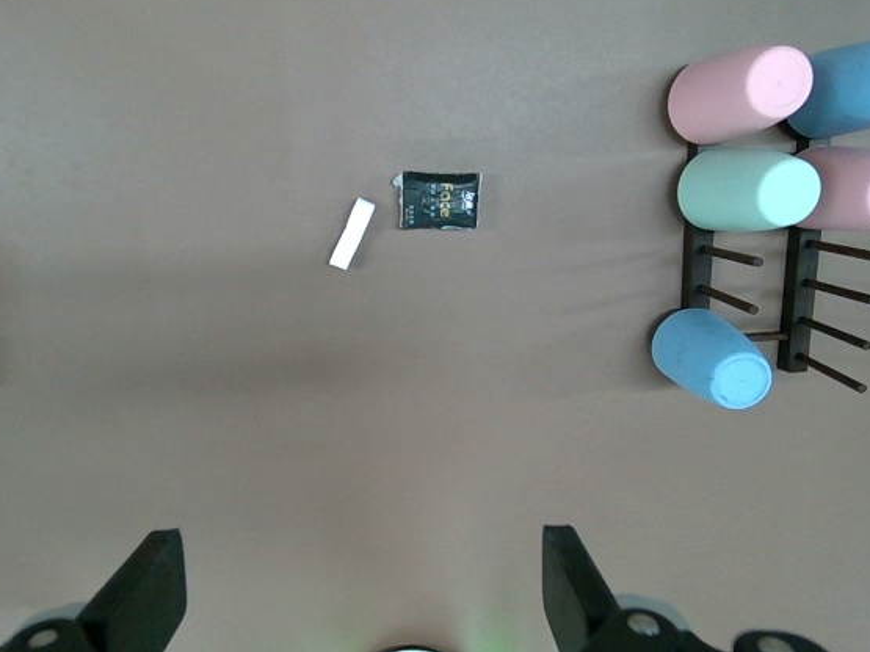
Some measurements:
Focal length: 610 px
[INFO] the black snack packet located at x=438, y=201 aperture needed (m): 0.05
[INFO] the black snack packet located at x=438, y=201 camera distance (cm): 58
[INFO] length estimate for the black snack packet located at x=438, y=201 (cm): 8
